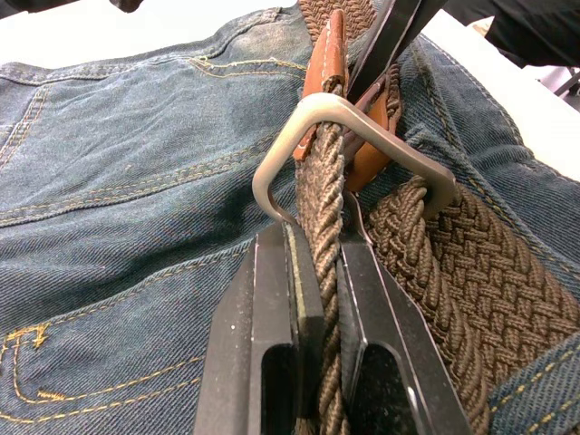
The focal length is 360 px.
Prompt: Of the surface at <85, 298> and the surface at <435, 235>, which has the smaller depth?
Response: I'd say the surface at <435, 235>.

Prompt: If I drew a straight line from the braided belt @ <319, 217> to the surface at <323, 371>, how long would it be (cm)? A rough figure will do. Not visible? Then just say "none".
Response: They're about 3 cm apart.

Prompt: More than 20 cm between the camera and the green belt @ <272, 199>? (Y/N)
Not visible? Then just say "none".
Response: none

